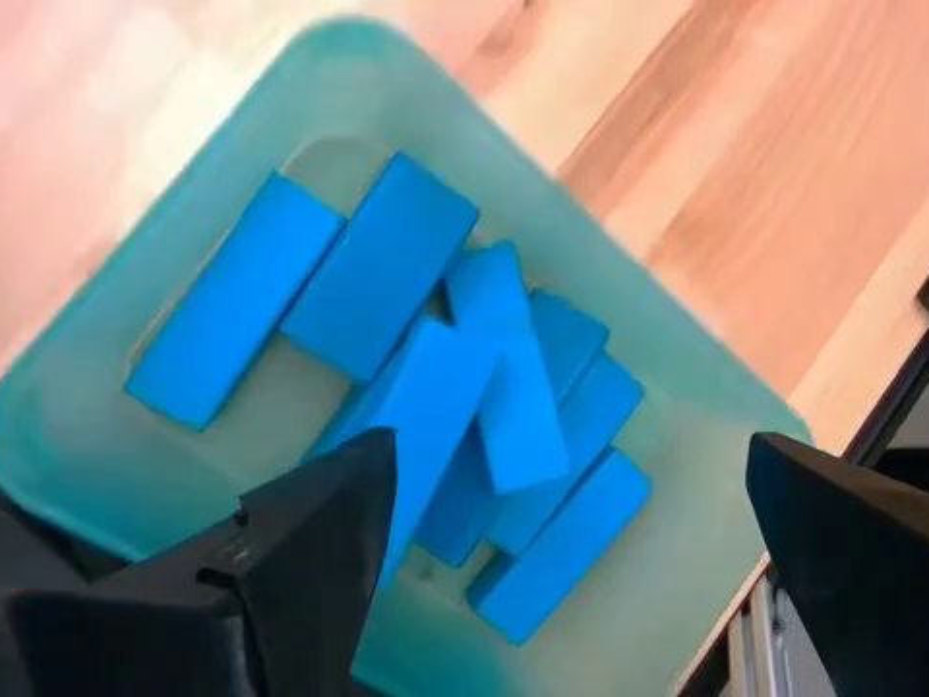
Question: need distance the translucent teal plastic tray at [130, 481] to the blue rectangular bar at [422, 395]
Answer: 79 millimetres.

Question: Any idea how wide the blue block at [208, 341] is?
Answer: 24 millimetres.

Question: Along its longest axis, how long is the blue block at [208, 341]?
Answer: 74 millimetres.

